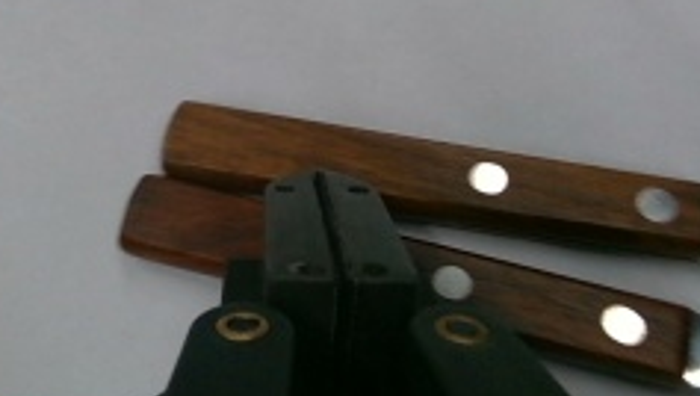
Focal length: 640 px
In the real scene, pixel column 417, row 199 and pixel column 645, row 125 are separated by 4.7 cm, point to point.
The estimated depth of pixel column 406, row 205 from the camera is 12.2 cm.
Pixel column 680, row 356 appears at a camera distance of 11.0 cm.
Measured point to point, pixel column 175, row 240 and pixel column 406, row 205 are 4.3 cm apart.
